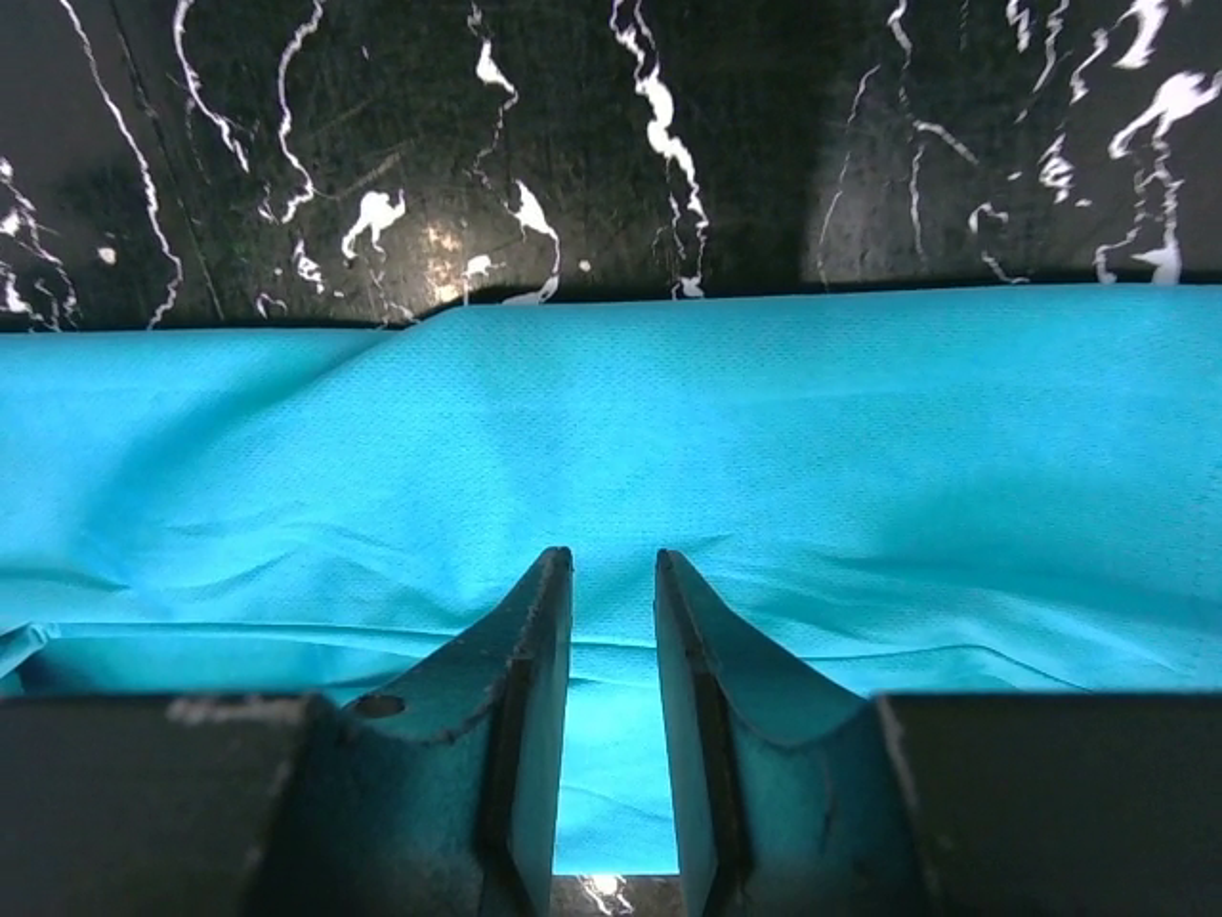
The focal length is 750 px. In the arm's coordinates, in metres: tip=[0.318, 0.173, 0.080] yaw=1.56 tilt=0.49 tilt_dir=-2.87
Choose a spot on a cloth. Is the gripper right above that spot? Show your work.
Cloth: at (951, 491)
Where the gripper would land: (646, 444)
Error right in the picture ≈ 0.084 m
Error up in the picture ≈ -0.012 m
Picture right, in the arm's axes = (cos(yaw), sin(yaw)) = (cos(1.56), sin(1.56)) = (0.011, 1.000)
Picture up, in the arm's axes = (-sin(yaw), cos(yaw)) = (-1.000, 0.011)
Move = error right · picture right + error up · picture up = 0.084 · (0.011, 1.000) + (-0.012) · (-1.000, 0.011) = (0.013, 0.084) m
Target = tip + move = (0.318, 0.173) + (0.013, 0.084) = (0.331, 0.257) m
Length of the move = √(0.013² + 0.084²) = 0.085 m
Lined up (within 0.02 m)? 0.085 ≥ 0.02, so no
